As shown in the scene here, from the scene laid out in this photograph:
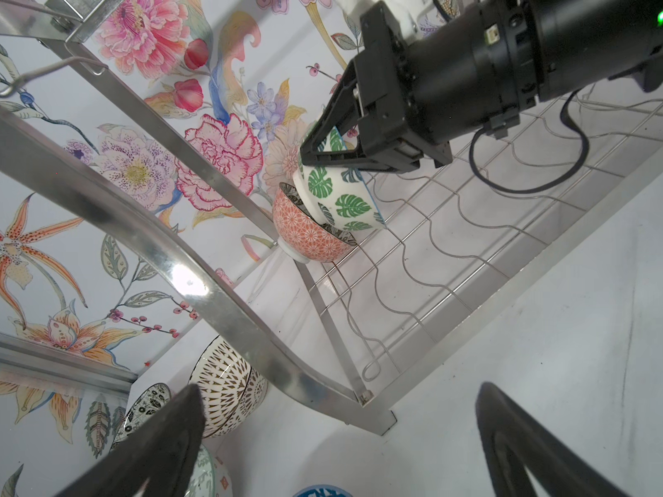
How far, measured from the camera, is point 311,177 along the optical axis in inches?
8.89

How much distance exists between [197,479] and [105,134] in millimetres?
439

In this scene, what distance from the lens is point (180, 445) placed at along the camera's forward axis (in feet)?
0.280

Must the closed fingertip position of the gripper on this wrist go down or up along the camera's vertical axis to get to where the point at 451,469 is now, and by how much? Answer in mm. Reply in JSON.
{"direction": "down", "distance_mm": 110}

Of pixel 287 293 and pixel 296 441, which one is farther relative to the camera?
pixel 287 293

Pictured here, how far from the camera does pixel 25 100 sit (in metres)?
0.359

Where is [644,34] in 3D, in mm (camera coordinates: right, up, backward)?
(127, 81, -106)

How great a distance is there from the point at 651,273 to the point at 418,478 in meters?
0.232

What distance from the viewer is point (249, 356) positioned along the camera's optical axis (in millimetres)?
170

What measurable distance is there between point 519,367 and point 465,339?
0.183 ft

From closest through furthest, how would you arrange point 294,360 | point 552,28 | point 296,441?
point 552,28 < point 294,360 < point 296,441

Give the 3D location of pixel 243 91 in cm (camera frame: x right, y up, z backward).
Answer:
(-13.7, 23.0, -43.6)

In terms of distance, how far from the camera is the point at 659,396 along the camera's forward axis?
17.1cm

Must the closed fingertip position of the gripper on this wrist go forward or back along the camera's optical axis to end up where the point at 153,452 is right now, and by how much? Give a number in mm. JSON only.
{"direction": "back", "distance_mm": 21}

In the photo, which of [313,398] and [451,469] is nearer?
[313,398]

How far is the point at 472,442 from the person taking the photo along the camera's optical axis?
8.48 inches

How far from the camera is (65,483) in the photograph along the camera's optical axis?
455mm

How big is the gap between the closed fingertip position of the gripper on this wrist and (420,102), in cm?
14.4

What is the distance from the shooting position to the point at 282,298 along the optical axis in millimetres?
439

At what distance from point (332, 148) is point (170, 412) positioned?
181 millimetres

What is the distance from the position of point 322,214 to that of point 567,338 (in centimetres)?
21.5

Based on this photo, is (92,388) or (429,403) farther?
(92,388)

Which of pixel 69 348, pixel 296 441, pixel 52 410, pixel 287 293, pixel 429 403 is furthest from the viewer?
pixel 69 348

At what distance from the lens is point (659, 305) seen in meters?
0.192

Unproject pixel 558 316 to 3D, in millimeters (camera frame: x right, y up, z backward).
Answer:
(186, -52, -223)

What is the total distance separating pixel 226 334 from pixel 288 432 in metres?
0.204

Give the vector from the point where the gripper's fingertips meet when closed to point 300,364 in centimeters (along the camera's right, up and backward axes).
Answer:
(-2.2, -2.0, -8.3)
